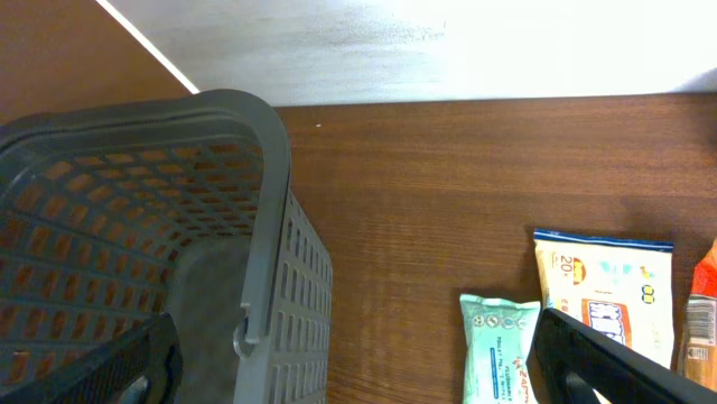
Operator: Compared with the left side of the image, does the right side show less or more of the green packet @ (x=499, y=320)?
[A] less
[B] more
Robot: B
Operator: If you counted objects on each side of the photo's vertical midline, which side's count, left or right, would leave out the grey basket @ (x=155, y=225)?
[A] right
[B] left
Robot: A
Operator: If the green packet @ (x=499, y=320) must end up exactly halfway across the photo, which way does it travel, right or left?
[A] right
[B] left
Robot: B
